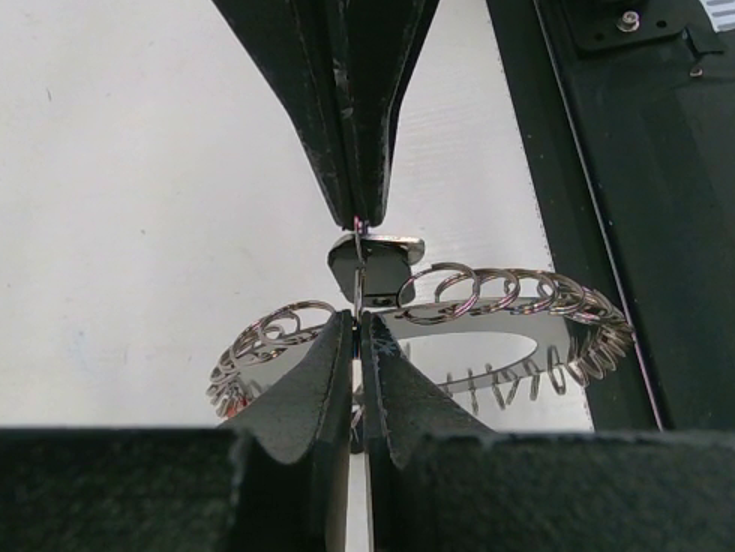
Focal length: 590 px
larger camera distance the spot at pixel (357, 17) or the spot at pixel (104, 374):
The spot at pixel (104, 374)
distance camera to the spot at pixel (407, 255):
0.160 meters
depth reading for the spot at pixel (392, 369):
0.105 meters
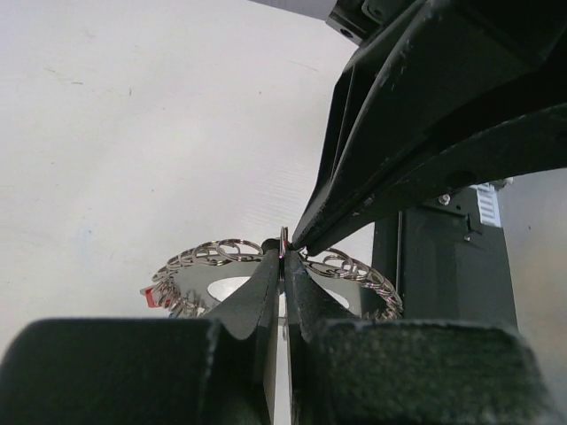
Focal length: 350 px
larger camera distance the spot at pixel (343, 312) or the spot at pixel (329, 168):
The spot at pixel (329, 168)
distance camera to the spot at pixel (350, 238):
0.404 meters
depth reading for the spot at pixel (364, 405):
0.029 meters
